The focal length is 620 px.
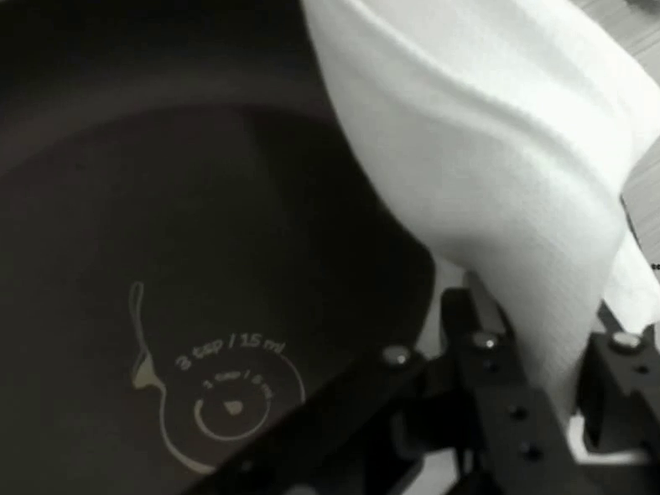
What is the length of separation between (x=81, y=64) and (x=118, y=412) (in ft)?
0.420

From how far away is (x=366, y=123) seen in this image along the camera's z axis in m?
0.136

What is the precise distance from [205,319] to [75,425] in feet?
0.202

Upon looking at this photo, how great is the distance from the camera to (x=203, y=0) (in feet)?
0.630

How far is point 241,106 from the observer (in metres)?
0.220

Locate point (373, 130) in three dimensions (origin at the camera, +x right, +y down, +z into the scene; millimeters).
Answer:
(10, -26, 135)

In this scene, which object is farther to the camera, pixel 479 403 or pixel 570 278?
pixel 570 278

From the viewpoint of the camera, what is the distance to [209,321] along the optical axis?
24.4cm

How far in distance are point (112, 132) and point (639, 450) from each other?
0.186 meters

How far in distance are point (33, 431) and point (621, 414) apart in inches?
8.42

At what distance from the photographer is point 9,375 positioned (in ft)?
0.772

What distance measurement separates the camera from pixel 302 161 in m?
0.232

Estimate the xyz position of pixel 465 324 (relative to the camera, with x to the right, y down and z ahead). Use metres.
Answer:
(0.032, 0.018, 0.142)

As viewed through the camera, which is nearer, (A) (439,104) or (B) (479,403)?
(B) (479,403)

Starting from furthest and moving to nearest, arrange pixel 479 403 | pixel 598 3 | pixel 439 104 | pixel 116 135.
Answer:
1. pixel 598 3
2. pixel 116 135
3. pixel 439 104
4. pixel 479 403

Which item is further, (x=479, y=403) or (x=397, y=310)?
(x=397, y=310)

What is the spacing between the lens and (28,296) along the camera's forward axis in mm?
229

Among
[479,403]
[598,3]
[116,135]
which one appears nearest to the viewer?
[479,403]

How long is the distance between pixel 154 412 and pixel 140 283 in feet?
0.173

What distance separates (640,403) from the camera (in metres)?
0.098

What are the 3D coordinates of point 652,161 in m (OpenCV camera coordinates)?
(0.150, -0.040, 0.271)

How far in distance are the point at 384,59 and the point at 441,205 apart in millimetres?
33

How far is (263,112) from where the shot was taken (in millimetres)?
223
